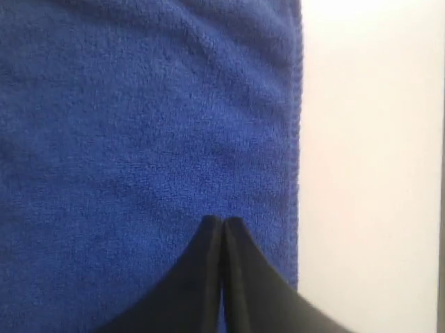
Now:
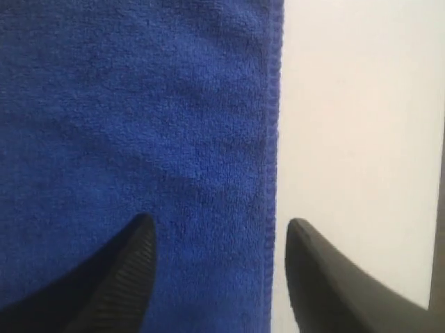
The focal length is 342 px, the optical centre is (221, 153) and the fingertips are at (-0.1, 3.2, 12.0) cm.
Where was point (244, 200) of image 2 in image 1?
[271, 247]
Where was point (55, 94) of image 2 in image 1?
[112, 158]
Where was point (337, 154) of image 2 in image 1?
[350, 204]
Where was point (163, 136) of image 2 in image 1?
[201, 191]
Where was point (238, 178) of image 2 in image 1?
[264, 227]
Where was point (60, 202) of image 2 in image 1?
[113, 252]
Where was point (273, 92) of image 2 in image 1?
[294, 151]
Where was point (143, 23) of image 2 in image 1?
[186, 97]
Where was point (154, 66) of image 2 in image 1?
[195, 132]
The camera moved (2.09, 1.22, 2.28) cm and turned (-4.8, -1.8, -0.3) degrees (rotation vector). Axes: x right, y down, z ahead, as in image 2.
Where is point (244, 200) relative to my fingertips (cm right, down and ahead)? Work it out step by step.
Same point in image 1: (271, 247)
Lens distortion: small
Corrected for the turn = (271, 247) rotated by (4.8, 1.8, 0.3) degrees = (281, 217)
Shift in x = 281 − 244 = 37 px
Pixels from centre = 281 − 221 = 60 px
Depth = (focal length × move right − pixels from centre × move ahead) / shift = (342 × 2.09 − 60 × 2.28) / 37 = (714.78 − 136.8) / 37 = 577.98 / 37 = 15.6 cm
Right of the camera = (x − centre x) × depth / focal length = (244 − 221) × 15.6 / 342 = 1.0 cm
Down from the camera = (y − centre y) × depth / focal length = (200 − 153) × 15.6 / 342 = 2.1 cm
From the fingertips = (right, down, depth) − fingertips = (1.0, 2.1, 15.6) − (-0.1, 3.2, 12.0) = (1.1, -1.1, 3.6) cm
If I closed now, would that point be between the fingertips? no
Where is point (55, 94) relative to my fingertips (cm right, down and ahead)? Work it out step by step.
Same point in image 1: (112, 158)
Lens distortion: small
Corrected for the turn = (112, 158) rotated by (4.8, 1.8, 0.3) degrees = (124, 129)
Shift in x = 124 − 55 = 69 px
Pixels from centre = 124 − 221 = -97 px
Depth = (focal length × move right − pixels from centre × move ahead) / shift = (342 × 2.09 − (-97) × 2.28) / 69 = (714.78 − (-221.16)) / 69 = 935.94 / 69 = 13.6 cm
Right of the camera = (x − centre x) × depth / focal length = (55 − 221) × 13.6 / 342 = -6.6 cm
Down from the camera = (y − centre y) × depth / focal length = (94 − 153) × 13.6 / 342 = -2.3 cm
From the fingertips = (right, down, depth) − fingertips = (-6.6, -2.3, 13.6) − (-0.1, 3.2, 12.0) = (-6.5, -5.5, 1.6) cm
If I closed now, would that point be between the fingertips? no
